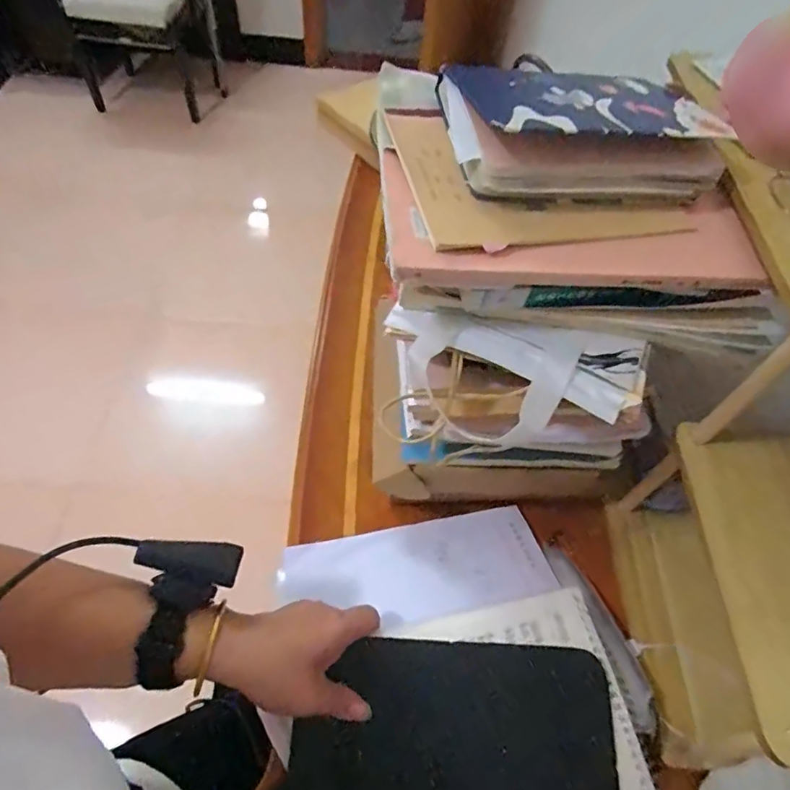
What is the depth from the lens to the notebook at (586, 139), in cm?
40.1
